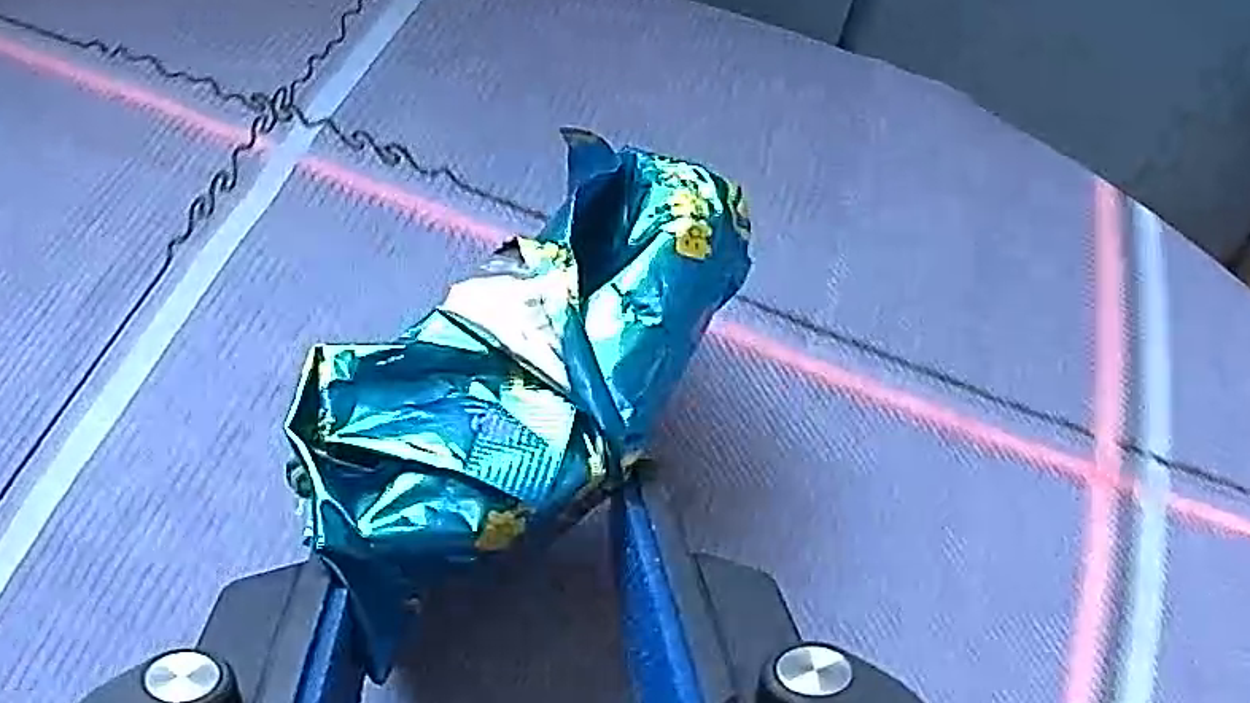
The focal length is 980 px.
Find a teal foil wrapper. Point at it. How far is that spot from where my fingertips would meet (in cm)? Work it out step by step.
Where the fingertips would meet: at (503, 513), depth: about 12.9 cm
Teal foil wrapper: at (447, 444), depth: about 10.4 cm
Forward = object depth - fingertip depth = 10.4 - 12.9 = -2.5 cm
Right of the fingertips: about -0.6 cm
Down from the fingertips: about -1.5 cm
Distance = sqrt(forward^2 + right^2 + down^2) = sqrt((-2.5)^2 + (-0.6)^2 + (-1.5)^2) = 3.0 cm
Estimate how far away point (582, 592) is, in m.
0.13
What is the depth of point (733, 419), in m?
0.15
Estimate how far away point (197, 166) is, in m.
0.18
